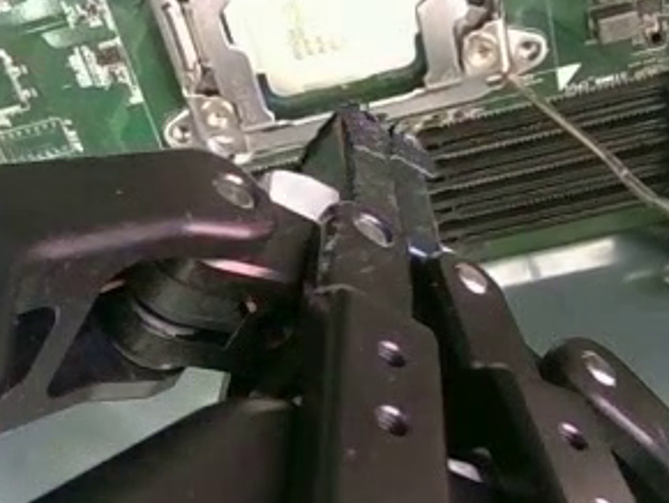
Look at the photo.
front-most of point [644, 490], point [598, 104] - Point [644, 490]
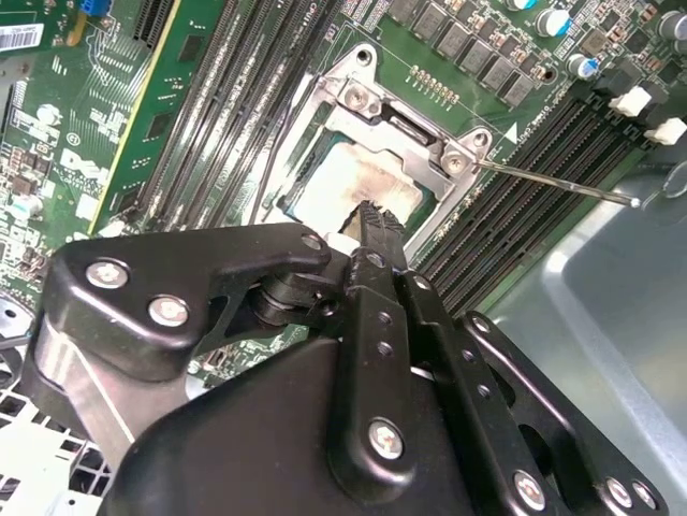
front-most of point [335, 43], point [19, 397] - Point [335, 43]
